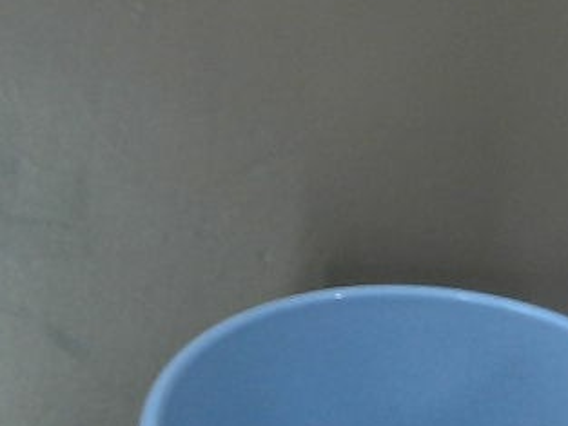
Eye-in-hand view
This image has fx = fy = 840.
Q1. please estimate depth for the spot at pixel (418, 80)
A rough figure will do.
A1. 6 inches

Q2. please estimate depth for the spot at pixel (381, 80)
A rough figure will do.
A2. 6 inches

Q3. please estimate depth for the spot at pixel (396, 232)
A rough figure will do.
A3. 6 inches

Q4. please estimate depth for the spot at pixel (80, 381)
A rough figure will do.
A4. 7 inches

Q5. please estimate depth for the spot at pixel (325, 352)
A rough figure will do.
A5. 6 inches

